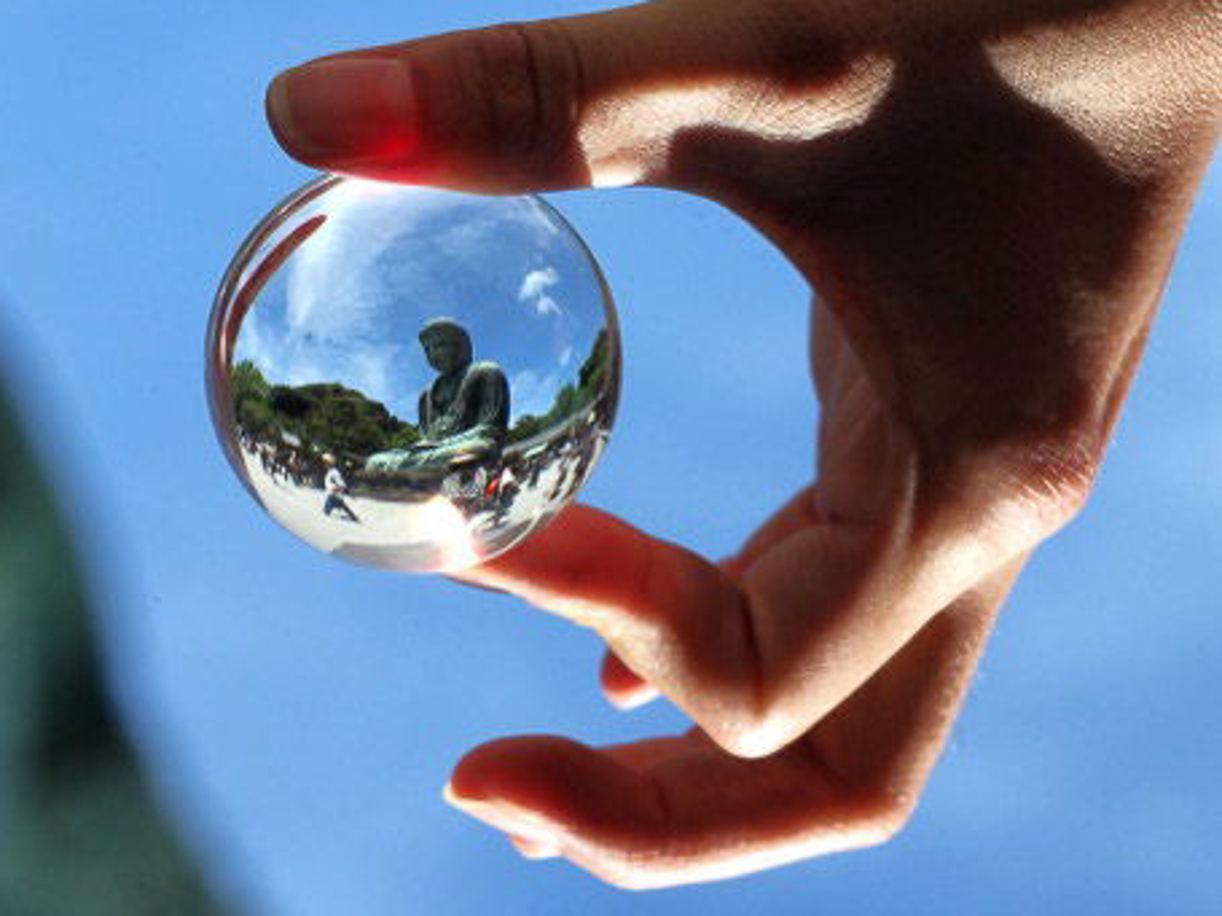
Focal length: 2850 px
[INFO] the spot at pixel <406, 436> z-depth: 38 centimeters
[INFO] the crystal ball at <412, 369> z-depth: 37 centimeters
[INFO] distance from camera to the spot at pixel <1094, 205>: 43 centimeters
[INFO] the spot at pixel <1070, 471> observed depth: 46 centimeters
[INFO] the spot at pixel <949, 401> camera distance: 44 centimeters
